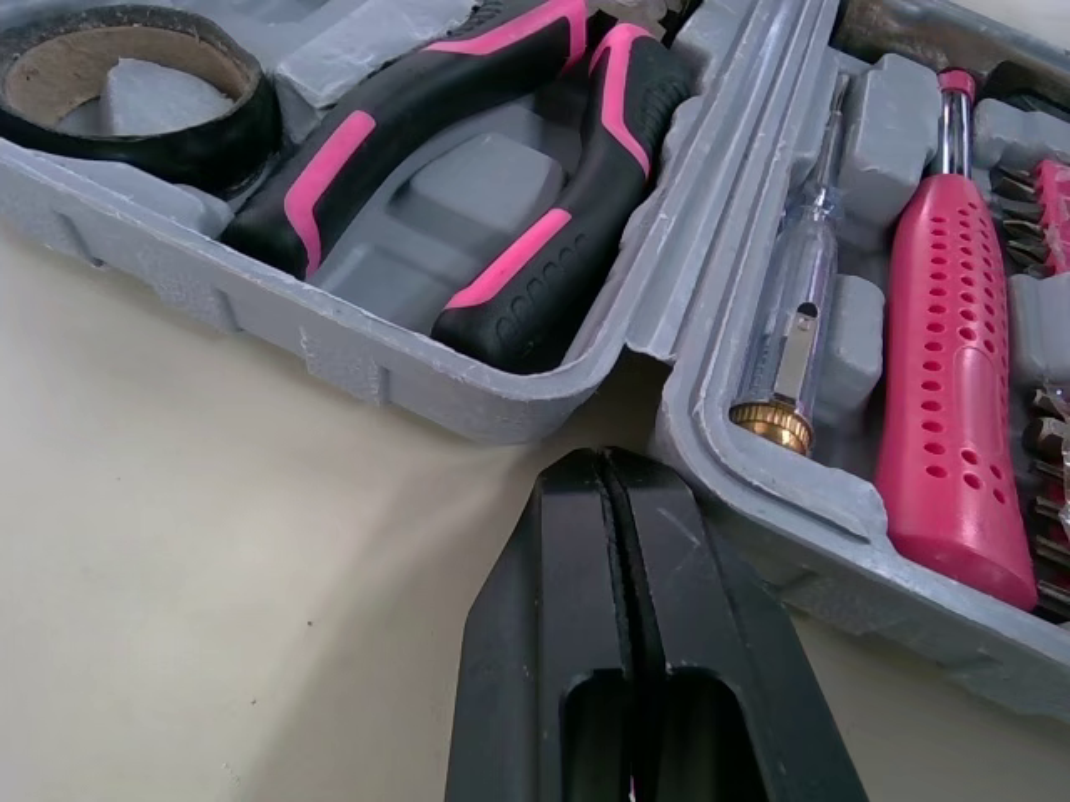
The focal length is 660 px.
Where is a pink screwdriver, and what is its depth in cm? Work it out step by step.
Position in the image: (963, 351)
Endpoints: (887, 351), (1009, 339)
Span in pixels = sqrt((1009 - 887)^2 + (351 - 339)^2) = 123 px
Physical span ≈ 2.1 cm
Distance from the camera = focal length * physical span / span in pixels = 660 * 2.1 / 123 = 11.3 cm
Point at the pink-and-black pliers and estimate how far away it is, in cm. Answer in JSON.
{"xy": [559, 281], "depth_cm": 9.7}
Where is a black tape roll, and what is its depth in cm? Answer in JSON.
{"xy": [126, 76], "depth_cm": 11.0}
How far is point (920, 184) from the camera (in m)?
0.137
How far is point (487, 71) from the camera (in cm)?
12.0
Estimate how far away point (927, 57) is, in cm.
17.6
